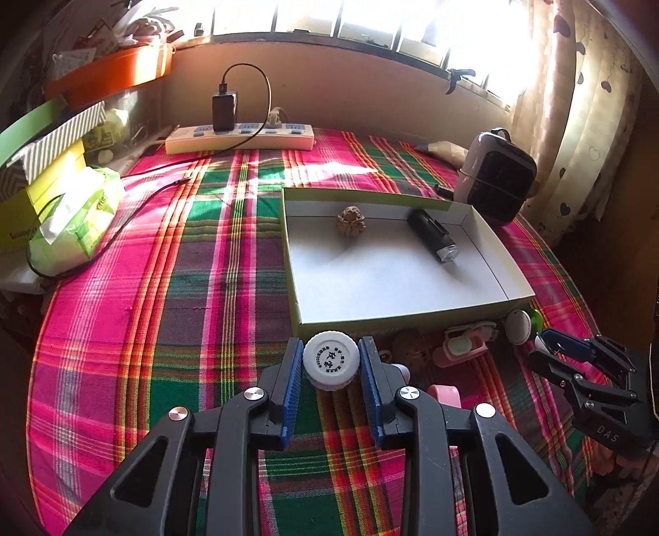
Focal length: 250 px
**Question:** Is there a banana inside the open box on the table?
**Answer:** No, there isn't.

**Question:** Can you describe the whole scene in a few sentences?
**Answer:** A table covered with a bright plaid cloth stands near a sunlit window with a patterned curtain beside it. A shallow open box on the table holds a small brown bumpy object and a black cylinder, with a power strip behind it and assorted items around it. In the foreground, a black gripper with blue-edged fingers is at a round white cap-like object.

**Question:** Can you see whether the shallow green box at (391, 326) or the power strip at (239, 138) is farther from the camera?
**Answer:** the power strip

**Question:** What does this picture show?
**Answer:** It shows a black gripper reaching over a colourful plaid tablecloth toward a white round object, in front of a shallow open box.

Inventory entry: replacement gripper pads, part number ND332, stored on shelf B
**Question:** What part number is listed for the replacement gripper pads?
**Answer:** The part number listed is ND332.

